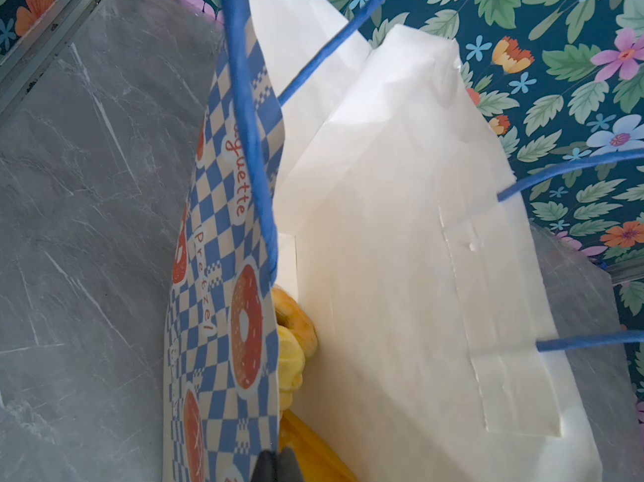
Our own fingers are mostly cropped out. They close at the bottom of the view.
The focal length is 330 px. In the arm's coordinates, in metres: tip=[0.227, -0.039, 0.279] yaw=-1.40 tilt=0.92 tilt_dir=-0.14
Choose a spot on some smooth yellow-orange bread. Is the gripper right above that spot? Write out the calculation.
Smooth yellow-orange bread: pixel (293, 319)
Where the gripper would land: (172, 438)
Error right in the image ~ 0.096 m
Error up in the image ~ 0.102 m
Image right, in the arm's axes = (cos(yaw), sin(yaw)) = (cos(-1.40), sin(-1.40)) = (0.170, -0.985)
Image up, in the arm's axes = (-sin(yaw), cos(yaw)) = (0.985, 0.170)
Move = error right * image right + error up * image up = 0.096 * (0.170, -0.985) + 0.102 * (0.985, 0.170) = (0.117, -0.077) m
Target = tip + move = (0.227, -0.039) + (0.117, -0.077) = (0.344, -0.116) m
Length of the move = sqrt(0.117**2 + (-0.077)**2) = 0.140 m
Lined up (within 0.02 m)? 0.140 >= 0.02, so no
